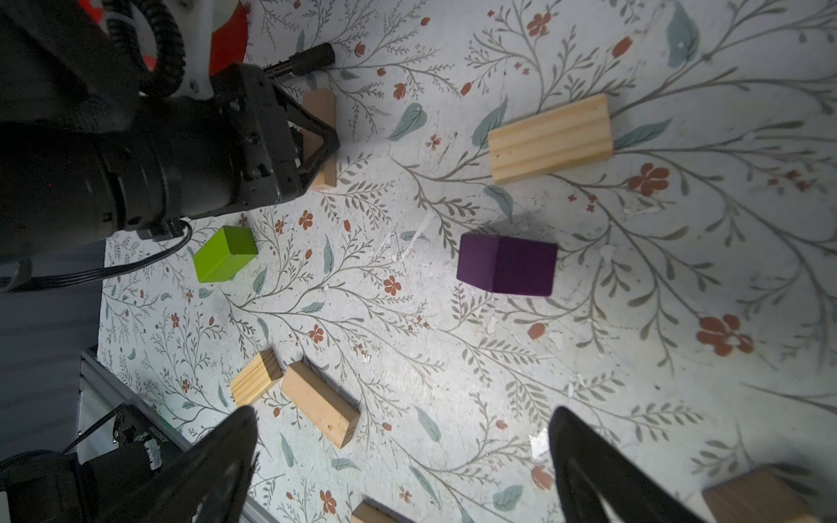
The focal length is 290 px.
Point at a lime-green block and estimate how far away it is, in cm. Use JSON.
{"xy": [225, 253], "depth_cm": 27.7}
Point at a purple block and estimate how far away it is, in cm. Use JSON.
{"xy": [506, 264], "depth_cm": 16.0}
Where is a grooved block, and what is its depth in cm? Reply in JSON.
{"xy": [550, 138], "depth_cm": 15.9}
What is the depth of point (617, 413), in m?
0.156
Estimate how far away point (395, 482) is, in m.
0.220
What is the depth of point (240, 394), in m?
0.288
